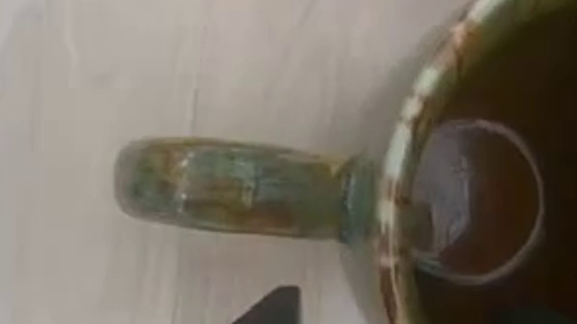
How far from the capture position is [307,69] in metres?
0.209

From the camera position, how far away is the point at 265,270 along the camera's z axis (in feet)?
0.678

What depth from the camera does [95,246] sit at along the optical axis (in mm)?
201

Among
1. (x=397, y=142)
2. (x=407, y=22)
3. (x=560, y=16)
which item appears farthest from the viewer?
(x=407, y=22)

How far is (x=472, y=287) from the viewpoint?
0.663 ft

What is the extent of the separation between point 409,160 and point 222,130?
0.120m

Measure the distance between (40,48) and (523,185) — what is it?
0.156 meters

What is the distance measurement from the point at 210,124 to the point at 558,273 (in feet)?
0.381

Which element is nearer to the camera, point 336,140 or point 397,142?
point 397,142

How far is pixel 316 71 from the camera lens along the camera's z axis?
0.686 ft

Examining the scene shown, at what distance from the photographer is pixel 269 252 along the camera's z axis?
0.678ft

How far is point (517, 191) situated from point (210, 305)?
0.106 m

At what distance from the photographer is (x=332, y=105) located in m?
0.210

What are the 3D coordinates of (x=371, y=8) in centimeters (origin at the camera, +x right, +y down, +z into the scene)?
(2.7, -4.9, 21.1)

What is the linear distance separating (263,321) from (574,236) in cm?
12.8

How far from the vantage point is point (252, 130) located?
0.207 m

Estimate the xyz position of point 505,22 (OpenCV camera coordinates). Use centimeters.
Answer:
(3.8, -2.4, 11.3)

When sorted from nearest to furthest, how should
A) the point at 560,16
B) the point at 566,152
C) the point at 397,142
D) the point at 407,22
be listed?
the point at 397,142, the point at 560,16, the point at 566,152, the point at 407,22

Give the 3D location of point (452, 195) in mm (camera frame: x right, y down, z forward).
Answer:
(53, 11, 203)

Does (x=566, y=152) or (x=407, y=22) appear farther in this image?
(x=407, y=22)

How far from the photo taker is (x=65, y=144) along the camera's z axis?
20.1cm

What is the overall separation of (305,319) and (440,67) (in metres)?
0.132
